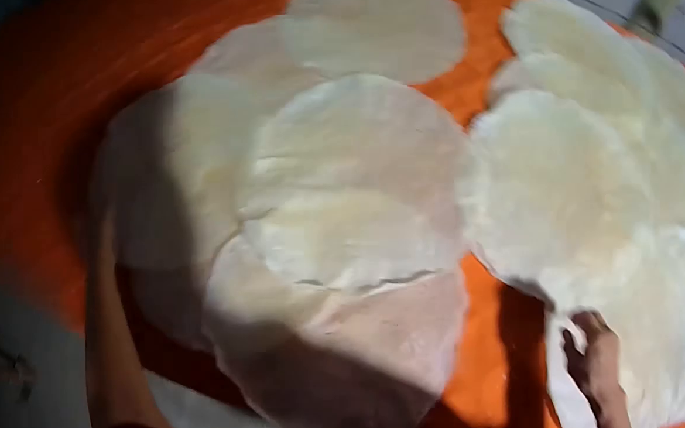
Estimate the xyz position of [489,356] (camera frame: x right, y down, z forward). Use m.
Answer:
(0.209, 0.201, 0.451)

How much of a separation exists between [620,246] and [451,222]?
0.32 m

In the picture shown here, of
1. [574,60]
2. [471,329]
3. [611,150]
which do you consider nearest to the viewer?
[471,329]

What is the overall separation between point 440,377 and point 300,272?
246 mm

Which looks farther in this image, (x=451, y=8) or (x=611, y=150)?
(x=451, y=8)

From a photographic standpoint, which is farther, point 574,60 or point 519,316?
point 574,60

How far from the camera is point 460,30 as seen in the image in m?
0.64

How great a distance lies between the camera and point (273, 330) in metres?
0.47

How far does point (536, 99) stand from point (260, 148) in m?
0.50

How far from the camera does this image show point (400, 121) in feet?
1.86

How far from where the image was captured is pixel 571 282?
471 millimetres

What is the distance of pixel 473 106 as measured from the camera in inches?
22.39

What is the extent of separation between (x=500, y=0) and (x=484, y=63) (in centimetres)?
22.2

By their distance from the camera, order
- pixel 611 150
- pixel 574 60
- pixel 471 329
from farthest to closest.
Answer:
pixel 574 60 → pixel 611 150 → pixel 471 329

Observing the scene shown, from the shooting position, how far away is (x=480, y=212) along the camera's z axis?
1.709ft

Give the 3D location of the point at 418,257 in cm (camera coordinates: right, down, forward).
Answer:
(10.8, 6.1, 50.0)

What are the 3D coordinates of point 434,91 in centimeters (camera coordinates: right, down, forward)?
(15.9, -21.1, 58.4)

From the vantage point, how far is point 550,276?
1.569 feet

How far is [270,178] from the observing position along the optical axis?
54.7 cm

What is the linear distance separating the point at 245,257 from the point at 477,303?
339mm

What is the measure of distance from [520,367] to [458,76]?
0.50 m

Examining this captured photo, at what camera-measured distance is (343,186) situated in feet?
1.77
